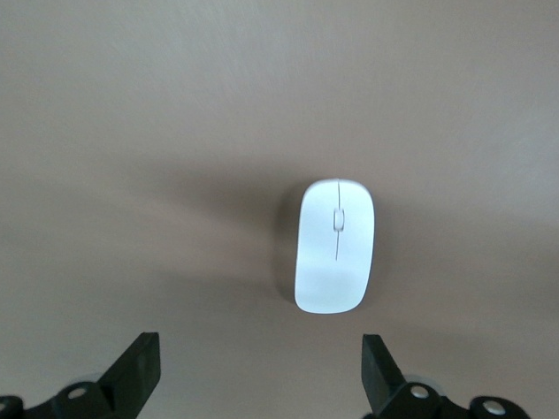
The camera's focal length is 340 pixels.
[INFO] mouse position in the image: (334, 246)
